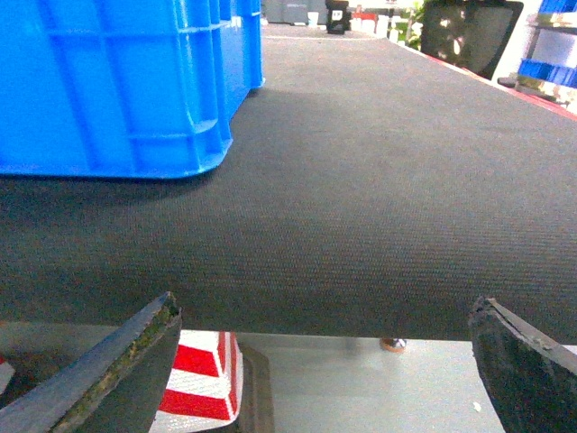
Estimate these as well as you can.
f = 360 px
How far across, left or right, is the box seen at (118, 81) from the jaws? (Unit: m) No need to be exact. Left: 0.10 m
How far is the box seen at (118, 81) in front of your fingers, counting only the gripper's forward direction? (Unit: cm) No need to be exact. 12 cm
